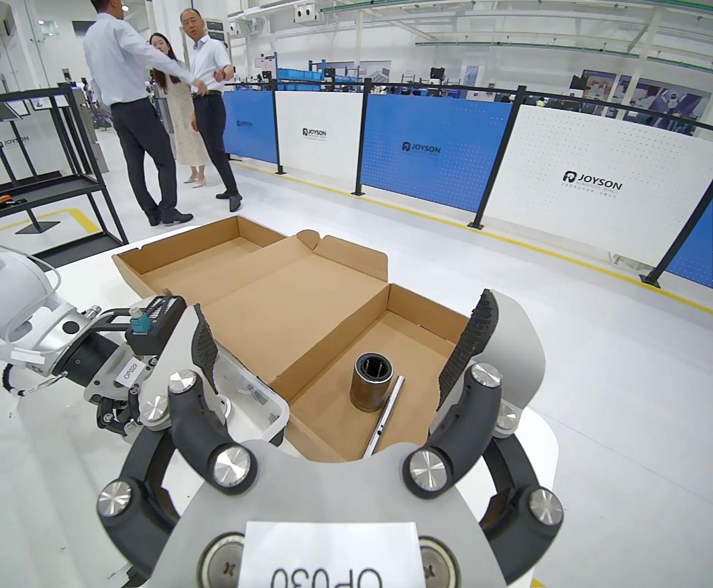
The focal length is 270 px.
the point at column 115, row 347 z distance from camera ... 32 cm
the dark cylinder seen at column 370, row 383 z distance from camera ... 34 cm
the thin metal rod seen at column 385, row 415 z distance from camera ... 36 cm
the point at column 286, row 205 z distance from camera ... 286 cm
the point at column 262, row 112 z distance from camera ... 354 cm
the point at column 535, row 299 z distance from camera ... 171 cm
